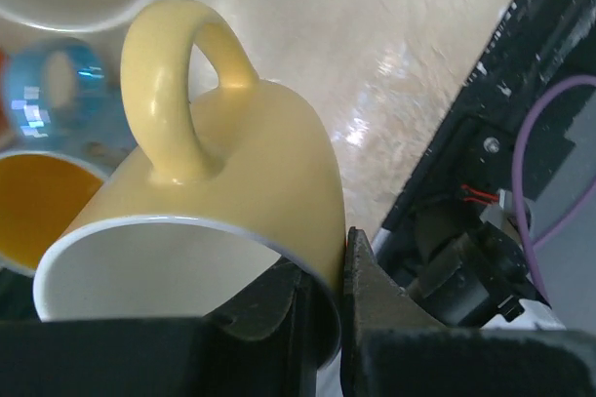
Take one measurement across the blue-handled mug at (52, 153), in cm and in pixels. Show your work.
Physical span ≈ 14.1 cm
Edges: (14, 271), (88, 45)
Span in pixels = √((88 - 14)² + (271 - 45)²) = 238 px
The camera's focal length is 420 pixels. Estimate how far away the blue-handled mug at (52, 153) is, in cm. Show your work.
Distance from the camera = focal length · physical span / span in pixels = 420 · 14.1 / 238 = 24.9 cm
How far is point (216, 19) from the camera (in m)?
0.101
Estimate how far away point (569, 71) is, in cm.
34.9
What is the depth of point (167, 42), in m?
0.081
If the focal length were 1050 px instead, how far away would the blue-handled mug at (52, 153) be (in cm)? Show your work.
Distance from the camera = focal length · physical span / span in pixels = 1050 · 14.1 / 238 = 62.2 cm
